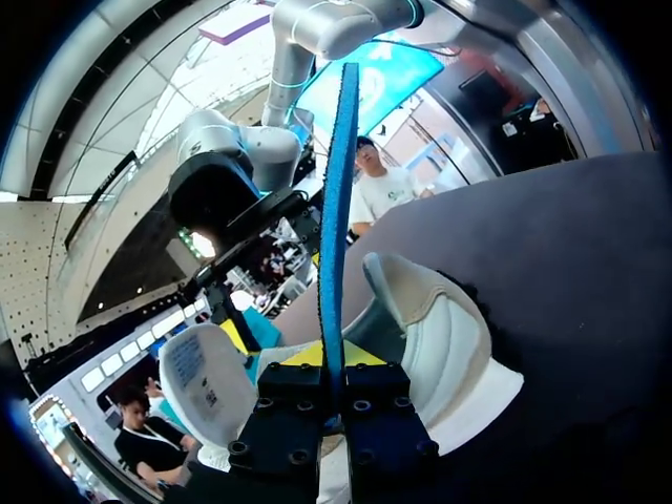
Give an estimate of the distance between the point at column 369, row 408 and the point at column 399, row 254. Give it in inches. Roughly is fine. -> 16 inches
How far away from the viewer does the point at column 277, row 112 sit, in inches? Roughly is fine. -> 21 inches
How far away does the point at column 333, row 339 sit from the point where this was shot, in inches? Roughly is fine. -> 3 inches
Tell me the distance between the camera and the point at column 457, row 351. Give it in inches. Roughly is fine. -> 3 inches
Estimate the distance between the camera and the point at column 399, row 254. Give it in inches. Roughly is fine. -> 18 inches
